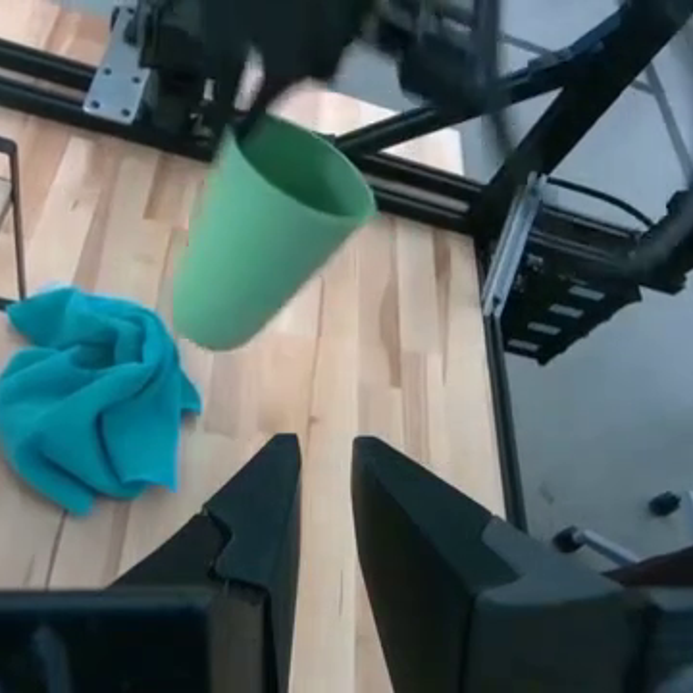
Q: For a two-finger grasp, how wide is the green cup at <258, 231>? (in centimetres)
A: roughly 7.0 cm
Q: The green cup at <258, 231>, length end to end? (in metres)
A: around 0.127 m
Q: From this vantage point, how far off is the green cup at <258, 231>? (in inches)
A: 12.0 in from the camera.
